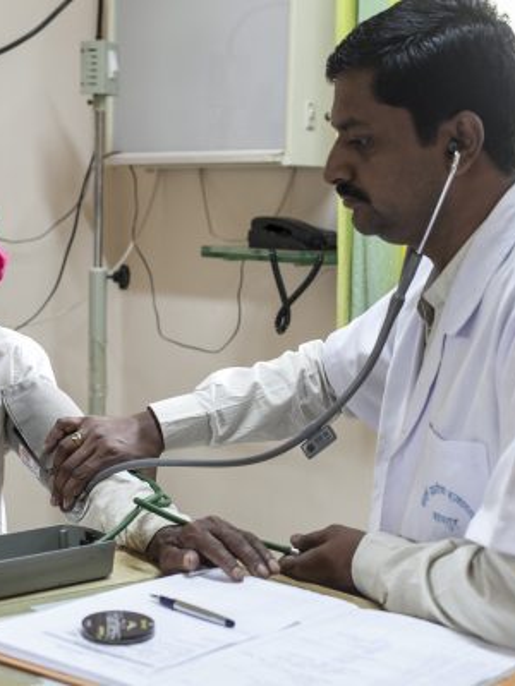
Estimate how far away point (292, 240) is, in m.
2.58
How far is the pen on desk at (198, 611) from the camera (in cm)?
116.7
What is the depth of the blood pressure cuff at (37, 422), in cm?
178.9
